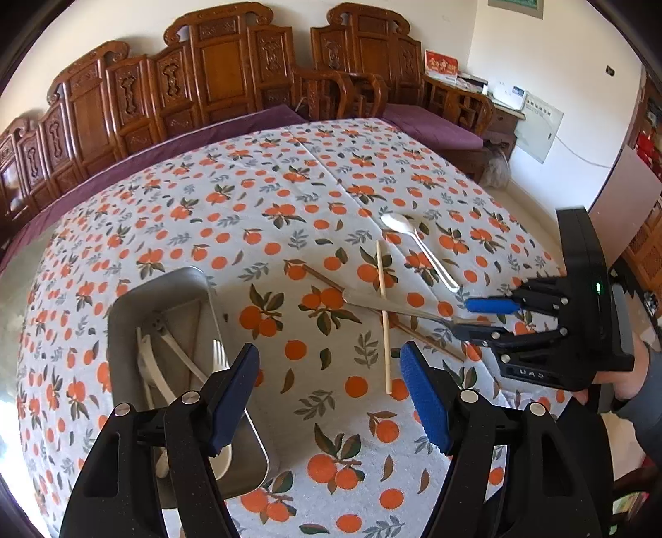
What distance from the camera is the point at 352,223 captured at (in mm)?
348

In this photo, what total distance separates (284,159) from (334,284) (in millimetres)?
320

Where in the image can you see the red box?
(442,66)

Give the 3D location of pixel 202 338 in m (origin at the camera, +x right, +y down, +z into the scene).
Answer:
(-0.133, 0.059, 0.237)

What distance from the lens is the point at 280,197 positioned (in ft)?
1.251

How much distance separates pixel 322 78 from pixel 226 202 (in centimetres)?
69.1

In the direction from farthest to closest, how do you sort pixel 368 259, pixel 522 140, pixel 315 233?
pixel 522 140 → pixel 315 233 → pixel 368 259

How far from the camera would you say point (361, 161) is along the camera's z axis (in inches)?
18.27

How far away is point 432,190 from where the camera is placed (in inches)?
16.46

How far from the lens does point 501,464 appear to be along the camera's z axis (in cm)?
16.2

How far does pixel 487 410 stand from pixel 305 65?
1445 mm

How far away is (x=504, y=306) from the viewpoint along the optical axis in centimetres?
20.7

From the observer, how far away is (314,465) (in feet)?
0.570

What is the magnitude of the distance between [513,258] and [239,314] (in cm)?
40.1

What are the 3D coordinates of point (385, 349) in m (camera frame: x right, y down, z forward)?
(0.054, 0.066, 0.241)

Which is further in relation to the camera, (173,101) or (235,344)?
(173,101)

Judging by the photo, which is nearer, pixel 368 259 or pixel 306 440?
pixel 306 440

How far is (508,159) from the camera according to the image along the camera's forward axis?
1.324 metres
